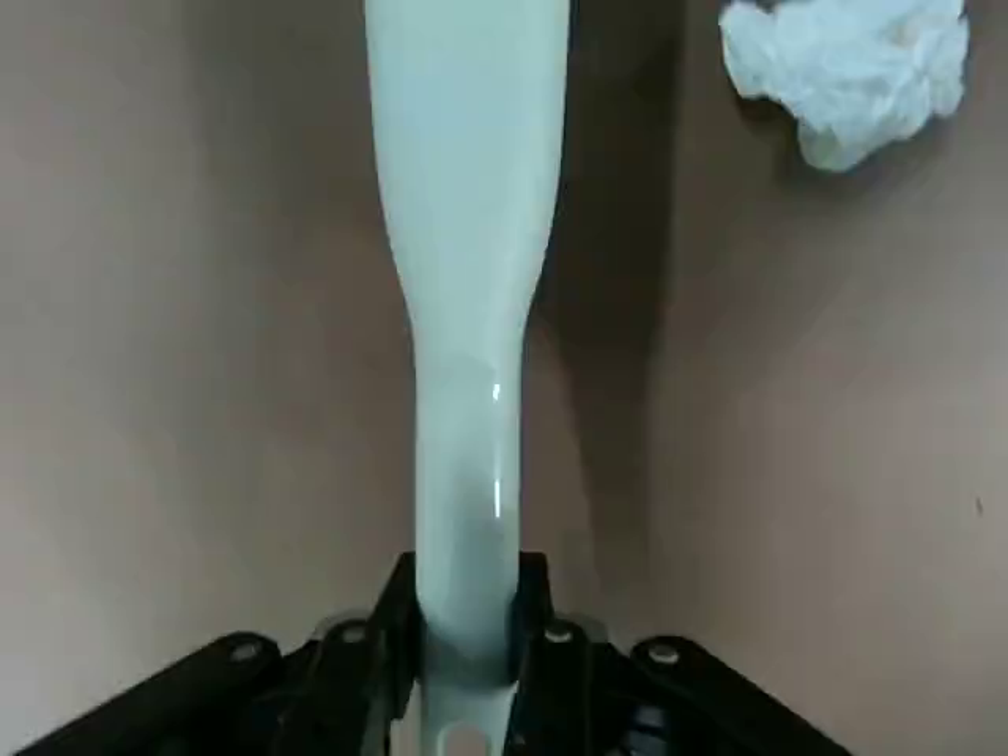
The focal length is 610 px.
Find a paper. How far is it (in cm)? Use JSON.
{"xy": [862, 70], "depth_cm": 17.4}
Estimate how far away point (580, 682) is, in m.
0.092
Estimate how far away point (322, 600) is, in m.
0.284
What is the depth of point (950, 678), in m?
0.298
